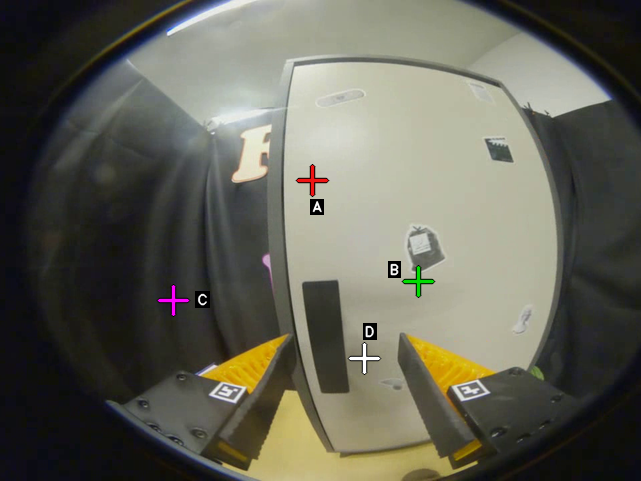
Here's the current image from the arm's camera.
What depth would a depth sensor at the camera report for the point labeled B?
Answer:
Approx. 192 mm.
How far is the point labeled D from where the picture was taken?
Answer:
Approx. 196 mm.
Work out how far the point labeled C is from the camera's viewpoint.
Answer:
Approx. 593 mm.
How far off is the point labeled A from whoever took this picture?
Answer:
Approx. 210 mm.
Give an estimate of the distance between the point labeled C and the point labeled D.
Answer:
Approx. 683 mm.
